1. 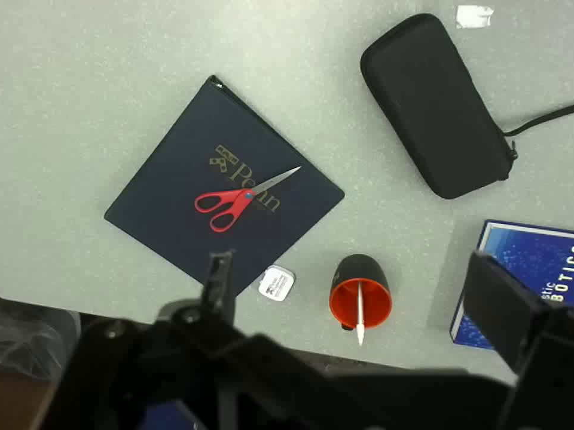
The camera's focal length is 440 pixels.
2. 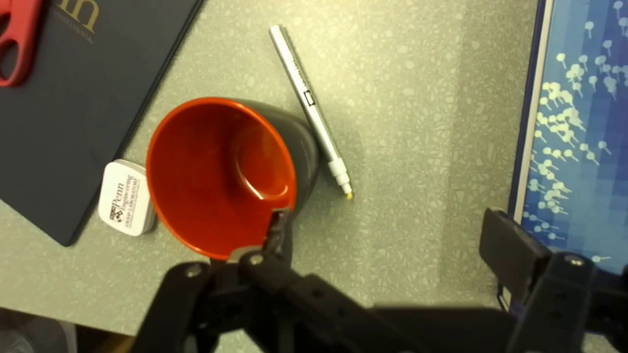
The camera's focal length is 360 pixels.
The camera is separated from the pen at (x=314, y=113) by 25 centimeters.
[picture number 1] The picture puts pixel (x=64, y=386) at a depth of 9 centimeters.
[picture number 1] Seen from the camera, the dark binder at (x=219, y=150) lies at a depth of 64 centimeters.
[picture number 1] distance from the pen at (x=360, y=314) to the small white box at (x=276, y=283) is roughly 15 centimeters
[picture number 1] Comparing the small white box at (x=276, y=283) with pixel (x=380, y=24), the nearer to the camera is pixel (x=380, y=24).
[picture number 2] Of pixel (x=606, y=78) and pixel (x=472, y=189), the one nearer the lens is pixel (x=606, y=78).
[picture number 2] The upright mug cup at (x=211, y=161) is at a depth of 25 centimeters.
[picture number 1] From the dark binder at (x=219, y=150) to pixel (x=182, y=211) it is 13 centimeters.
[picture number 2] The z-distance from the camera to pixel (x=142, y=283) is 34 centimeters.
